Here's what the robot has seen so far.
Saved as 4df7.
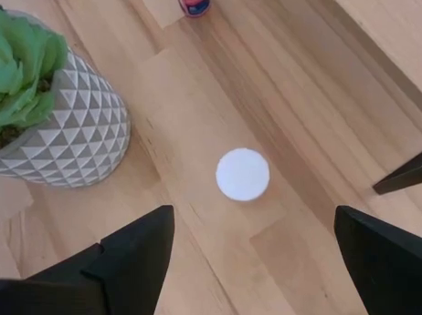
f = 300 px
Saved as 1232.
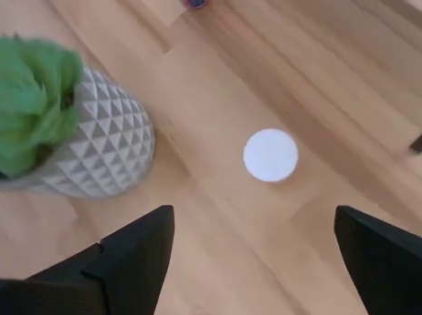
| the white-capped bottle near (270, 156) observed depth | 24.5 cm |
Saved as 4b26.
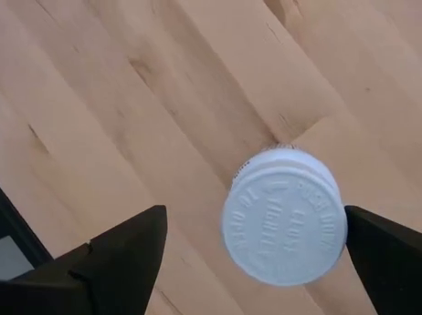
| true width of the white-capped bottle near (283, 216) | 4.1 cm |
